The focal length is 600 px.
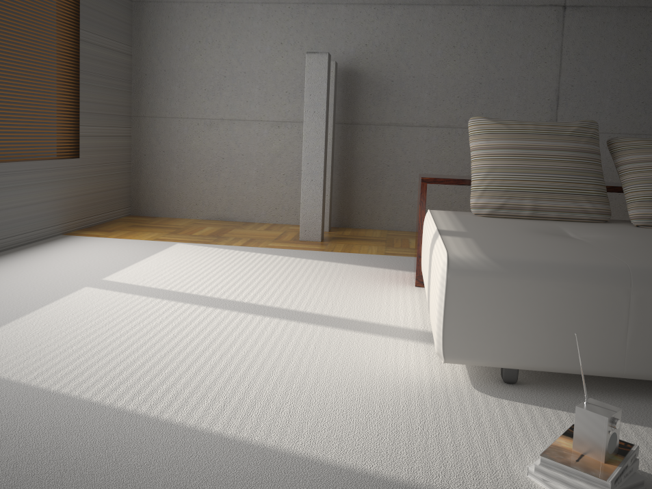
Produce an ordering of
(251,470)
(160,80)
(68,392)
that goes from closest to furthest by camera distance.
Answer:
(251,470) → (68,392) → (160,80)

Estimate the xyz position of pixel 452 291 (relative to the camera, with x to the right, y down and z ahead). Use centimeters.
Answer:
(48, 18, 234)

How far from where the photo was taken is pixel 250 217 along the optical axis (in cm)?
650

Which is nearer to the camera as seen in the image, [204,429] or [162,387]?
[204,429]

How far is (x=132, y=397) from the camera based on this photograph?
2204mm

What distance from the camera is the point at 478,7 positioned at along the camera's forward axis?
5.85 metres

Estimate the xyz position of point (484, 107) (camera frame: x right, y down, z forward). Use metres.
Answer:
(1.60, -1.38, 6.02)

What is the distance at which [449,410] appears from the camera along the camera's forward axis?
2214 millimetres

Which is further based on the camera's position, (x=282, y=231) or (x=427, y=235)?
(x=282, y=231)

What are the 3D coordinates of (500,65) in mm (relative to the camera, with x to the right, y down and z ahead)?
(1743, -1780, 5928)

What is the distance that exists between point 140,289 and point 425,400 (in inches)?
79.4

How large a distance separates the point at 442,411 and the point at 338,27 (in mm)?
4770

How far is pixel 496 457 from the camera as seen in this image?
191cm

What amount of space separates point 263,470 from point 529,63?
5.26 metres

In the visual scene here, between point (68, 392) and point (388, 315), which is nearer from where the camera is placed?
point (68, 392)

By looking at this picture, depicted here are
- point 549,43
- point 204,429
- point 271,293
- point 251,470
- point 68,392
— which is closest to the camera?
point 251,470

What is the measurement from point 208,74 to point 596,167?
4.17 meters

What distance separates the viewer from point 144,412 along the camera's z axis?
2.10 metres

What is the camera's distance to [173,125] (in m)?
6.43

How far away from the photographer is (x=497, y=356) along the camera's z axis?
2367 millimetres

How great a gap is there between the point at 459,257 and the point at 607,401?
30.2 inches

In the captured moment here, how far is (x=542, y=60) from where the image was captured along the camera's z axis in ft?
19.3

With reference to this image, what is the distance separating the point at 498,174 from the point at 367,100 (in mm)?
2869
